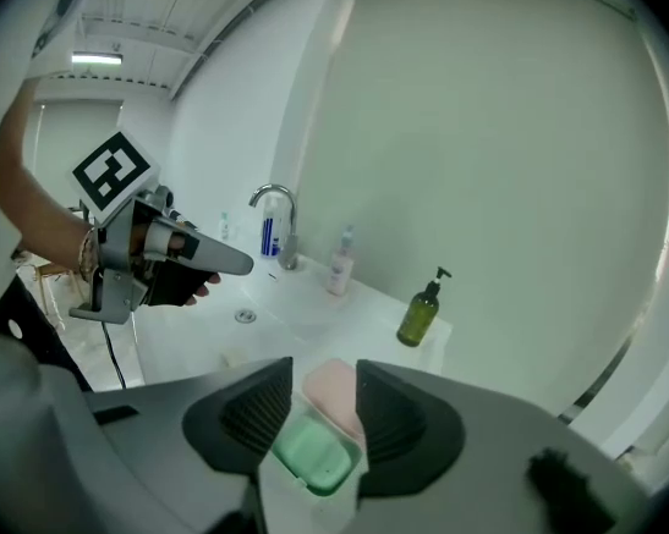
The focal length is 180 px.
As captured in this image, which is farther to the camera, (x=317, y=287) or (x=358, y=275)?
(x=358, y=275)

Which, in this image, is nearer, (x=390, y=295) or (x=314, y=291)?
(x=314, y=291)

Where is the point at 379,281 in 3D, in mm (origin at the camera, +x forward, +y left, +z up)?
(702, -176, -57)

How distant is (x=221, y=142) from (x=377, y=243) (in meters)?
1.15

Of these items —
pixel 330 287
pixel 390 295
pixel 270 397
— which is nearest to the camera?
pixel 270 397

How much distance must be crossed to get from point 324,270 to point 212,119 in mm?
1528

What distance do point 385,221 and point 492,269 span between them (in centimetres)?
39.3

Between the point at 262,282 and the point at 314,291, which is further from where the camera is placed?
the point at 262,282

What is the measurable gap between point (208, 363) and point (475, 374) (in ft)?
2.85

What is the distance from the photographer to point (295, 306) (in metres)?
0.52

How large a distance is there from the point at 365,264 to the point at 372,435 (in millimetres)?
658

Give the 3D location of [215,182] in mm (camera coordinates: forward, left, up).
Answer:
(997, 762, 552)

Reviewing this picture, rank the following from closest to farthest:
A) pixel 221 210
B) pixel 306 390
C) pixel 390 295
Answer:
pixel 306 390
pixel 390 295
pixel 221 210

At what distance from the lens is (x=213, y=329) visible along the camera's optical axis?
0.44m

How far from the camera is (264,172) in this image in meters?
0.71

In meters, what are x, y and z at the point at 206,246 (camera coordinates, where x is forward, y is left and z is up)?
(0.141, 0.113, 0.019)

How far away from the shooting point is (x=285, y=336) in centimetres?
49.3

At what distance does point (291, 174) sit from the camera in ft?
2.56

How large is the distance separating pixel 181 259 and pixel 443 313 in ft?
2.35

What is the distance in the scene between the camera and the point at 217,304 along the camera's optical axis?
0.53 metres

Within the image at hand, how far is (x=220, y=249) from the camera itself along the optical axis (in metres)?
0.15

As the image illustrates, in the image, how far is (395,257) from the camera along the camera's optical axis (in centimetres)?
65.6

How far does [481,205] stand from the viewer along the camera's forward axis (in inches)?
18.83
